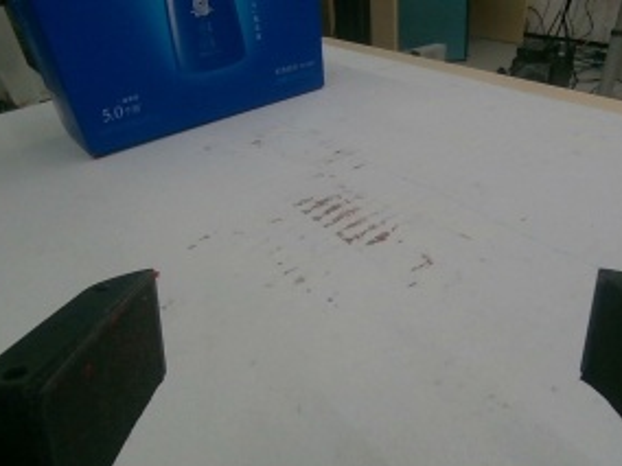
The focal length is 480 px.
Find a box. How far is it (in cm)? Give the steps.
Position in the image: (185, 66)
Edge pixels: (44, 78), (323, 78)
Size in the image = 323 - 44 = 279 px
Real size ~ 26.2 cm
Distance from the camera = focal length * real size / size in the image = 480 * 26.2 / 279 = 45.1 cm
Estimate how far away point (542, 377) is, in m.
0.194
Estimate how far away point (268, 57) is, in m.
0.469
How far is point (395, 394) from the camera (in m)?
0.195
